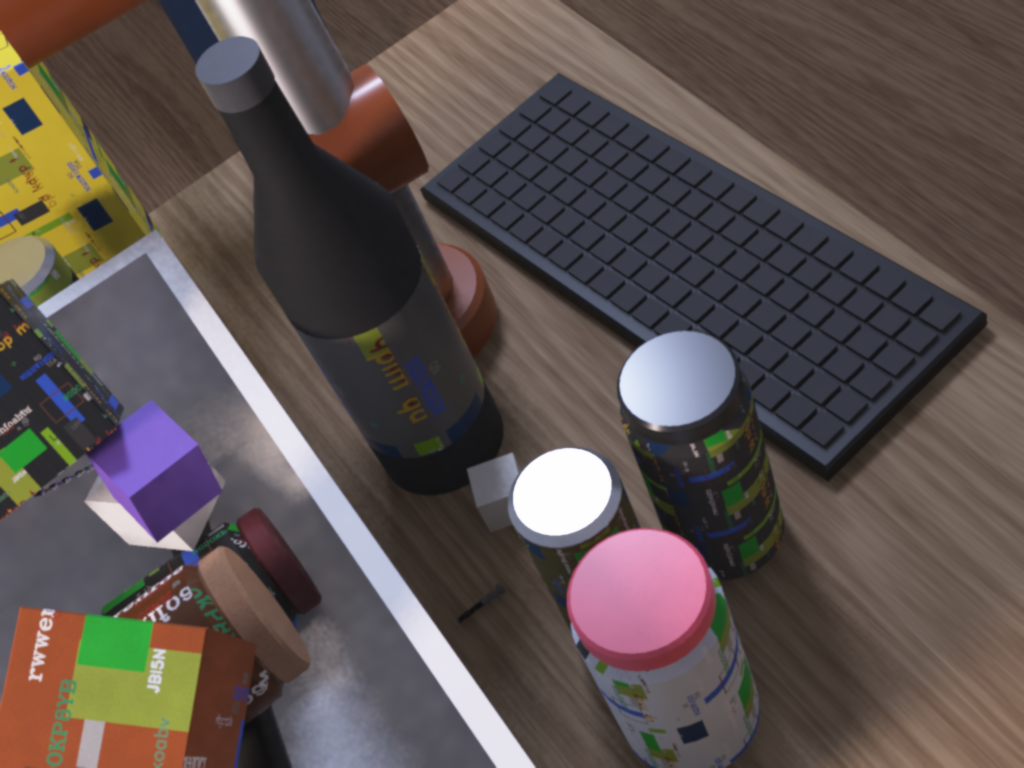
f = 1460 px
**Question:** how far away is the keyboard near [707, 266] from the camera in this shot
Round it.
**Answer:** Maybe 0.87 meters.

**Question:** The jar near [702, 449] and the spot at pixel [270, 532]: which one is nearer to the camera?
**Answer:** The jar near [702, 449] is in front.

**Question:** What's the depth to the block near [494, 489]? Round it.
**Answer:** Its depth is about 0.80 meters.

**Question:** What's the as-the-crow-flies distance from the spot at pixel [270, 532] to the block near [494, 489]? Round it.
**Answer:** It's about 0.12 meters.

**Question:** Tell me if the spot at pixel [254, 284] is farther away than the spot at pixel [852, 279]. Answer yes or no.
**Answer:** Yes.

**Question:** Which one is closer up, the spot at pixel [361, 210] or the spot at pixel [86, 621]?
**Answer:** That would be the spot at pixel [86, 621].

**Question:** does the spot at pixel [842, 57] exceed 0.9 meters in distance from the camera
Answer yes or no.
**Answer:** Yes.

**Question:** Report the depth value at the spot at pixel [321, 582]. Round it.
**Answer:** The camera is 0.83 meters from the spot at pixel [321, 582].

